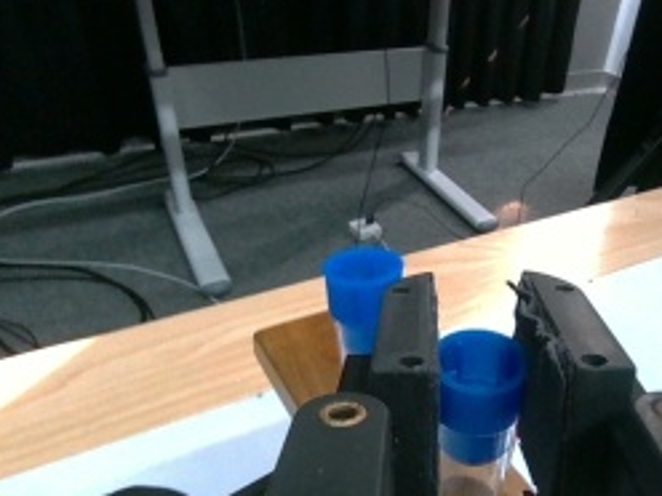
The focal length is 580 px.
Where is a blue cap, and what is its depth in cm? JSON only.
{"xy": [479, 353], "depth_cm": 9.2}
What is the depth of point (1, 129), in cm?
165.1
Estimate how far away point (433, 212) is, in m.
1.701
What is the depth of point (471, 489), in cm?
9.2
